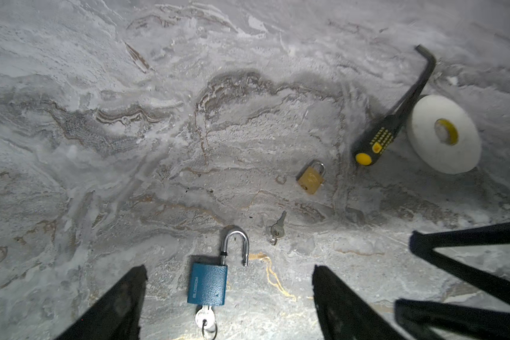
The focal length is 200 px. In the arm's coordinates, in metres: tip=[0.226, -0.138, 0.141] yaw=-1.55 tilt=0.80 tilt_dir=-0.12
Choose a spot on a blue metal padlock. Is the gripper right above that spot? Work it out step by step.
Blue metal padlock: pixel (208, 284)
Going straight down, the gripper lands at: (211, 258)
Offset right in the image ≈ -0.004 m
Offset up in the image ≈ -0.021 m
Image right, in the arm's axes = (cos(yaw), sin(yaw)) = (cos(-1.55), sin(-1.55)) = (0.021, -1.000)
Image up, in the arm's axes = (-sin(yaw), cos(yaw)) = (1.000, 0.021)
Move = offset right · image right + offset up · image up = -0.004 · (0.021, -1.000) + (-0.021) · (1.000, 0.021) = (-0.021, 0.004) m
New position = tip + move = (0.226, -0.138) + (-0.021, 0.004) = (0.205, -0.134) m
Length of the move = √((-0.021)² + 0.004²) = 0.021 m
Lined up (within 0.02 m)? 0.021 ≥ 0.02, so no
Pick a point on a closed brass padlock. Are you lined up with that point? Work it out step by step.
Closed brass padlock: pixel (310, 178)
Going straight down, the gripper lands at: (211, 258)
Offset right in the image ≈ 0.121 m
Offset up in the image ≈ 0.086 m
Image right, in the arm's axes = (cos(yaw), sin(yaw)) = (cos(-1.55), sin(-1.55)) = (0.021, -1.000)
Image up, in the arm's axes = (-sin(yaw), cos(yaw)) = (1.000, 0.021)
Move = offset right · image right + offset up · image up = 0.121 · (0.021, -1.000) + 0.086 · (1.000, 0.021) = (0.089, -0.119) m
New position = tip + move = (0.226, -0.138) + (0.089, -0.119) = (0.315, -0.257) m
Length of the move = √(0.089² + (-0.119)²) = 0.149 m
Lined up (within 0.02 m)? 0.149 ≥ 0.02, so no
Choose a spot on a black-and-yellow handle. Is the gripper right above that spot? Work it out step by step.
Black-and-yellow handle: pixel (383, 139)
Going straight down, the gripper lands at: (211, 258)
Offset right in the image ≈ 0.221 m
Offset up in the image ≈ 0.133 m
Image right, in the arm's axes = (cos(yaw), sin(yaw)) = (cos(-1.55), sin(-1.55)) = (0.021, -1.000)
Image up, in the arm's axes = (-sin(yaw), cos(yaw)) = (1.000, 0.021)
Move = offset right · image right + offset up · image up = 0.221 · (0.021, -1.000) + 0.133 · (1.000, 0.021) = (0.138, -0.218) m
New position = tip + move = (0.226, -0.138) + (0.138, -0.218) = (0.364, -0.356) m
Length of the move = √(0.138² + (-0.218)²) = 0.258 m
Lined up (within 0.02 m)? 0.258 ≥ 0.02, so no
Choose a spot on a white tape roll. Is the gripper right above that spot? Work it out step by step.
White tape roll: pixel (443, 133)
Going straight down, the gripper lands at: (211, 258)
Offset right in the image ≈ 0.351 m
Offset up in the image ≈ 0.160 m
Image right, in the arm's axes = (cos(yaw), sin(yaw)) = (cos(-1.55), sin(-1.55)) = (0.021, -1.000)
Image up, in the arm's axes = (-sin(yaw), cos(yaw)) = (1.000, 0.021)
Move = offset right · image right + offset up · image up = 0.351 · (0.021, -1.000) + 0.160 · (1.000, 0.021) = (0.167, -0.348) m
New position = tip + move = (0.226, -0.138) + (0.167, -0.348) = (0.393, -0.486) m
Length of the move = √(0.167² + (-0.348)²) = 0.386 m
Lined up (within 0.02 m)? 0.386 ≥ 0.02, so no
